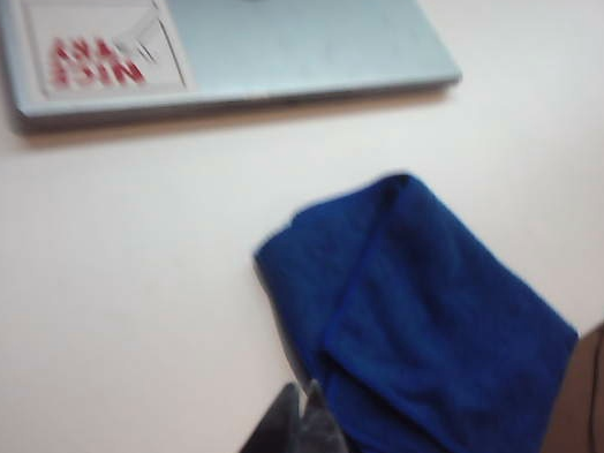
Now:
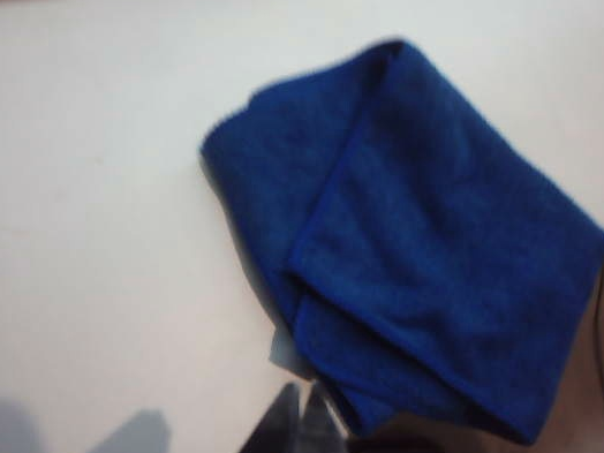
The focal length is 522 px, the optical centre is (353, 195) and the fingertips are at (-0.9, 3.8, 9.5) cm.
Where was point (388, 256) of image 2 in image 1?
[397, 342]
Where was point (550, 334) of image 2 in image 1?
[530, 411]
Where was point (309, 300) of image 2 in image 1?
[337, 376]
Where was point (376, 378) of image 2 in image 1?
[389, 441]
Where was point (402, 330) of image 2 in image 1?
[410, 402]
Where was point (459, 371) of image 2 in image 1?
[455, 439]
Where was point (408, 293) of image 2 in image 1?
[414, 372]
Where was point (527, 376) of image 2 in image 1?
[511, 446]
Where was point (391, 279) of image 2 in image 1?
[400, 360]
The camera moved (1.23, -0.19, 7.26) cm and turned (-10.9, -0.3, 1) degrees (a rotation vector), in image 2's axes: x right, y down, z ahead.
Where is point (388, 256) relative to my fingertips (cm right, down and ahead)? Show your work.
In image 1: (397, 342)
Lens distortion: small
With the camera's turn undone = (397, 342) rotated by (10.9, 0.3, -1) degrees = (400, 238)
Shift in y = 238 - 256 = -18 px
Pixels from centre = 238 - 195 = 43 px
Depth = (focal length * move down - pixels from centre * move ahead) / shift = (522 * (-0.19) - 43 * 7.26) / (-18) = (-99.18 - 312.18) / (-18) = -411.36 / (-18) = 22.9 cm
Right of the camera = (x - centre x) * depth / focal length = (388 - 353) * 22.9 / 522 = 1.5 cm
Down from the camera = (y - centre y) * depth / focal length = (256 - 195) * 22.9 / 522 = 2.7 cm
From the fingertips = (right, down, depth) - fingertips = (1.5, 2.7, 22.9) - (-0.9, 3.8, 9.5) = (2.4, -1.1, 13.4) cm
Between the fingers? no
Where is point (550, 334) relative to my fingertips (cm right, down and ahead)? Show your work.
In image 1: (530, 411)
Lens distortion: small
With the camera's turn undone = (530, 411) rotated by (10.9, 0.3, -1) degrees = (526, 299)
Shift in y = 299 - 334 = -35 px
Pixels from centre = 299 - 195 = 104 px
Depth = (focal length * move down - pixels from centre * move ahead) / shift = (522 * (-0.19) - 104 * 7.26) / (-35) = (-99.18 - 755.04) / (-35) = -854.22 / (-35) = 24.4 cm
Right of the camera = (x - centre x) * depth / focal length = (550 - 353) * 24.4 / 522 = 9.2 cm
Down from the camera = (y - centre y) * depth / focal length = (334 - 195) * 24.4 / 522 = 6.5 cm
From the fingertips = (right, down, depth) - fingertips = (9.2, 6.5, 24.4) - (-0.9, 3.8, 9.5) = (10.1, 2.7, 14.9) cm
Between the fingers? no
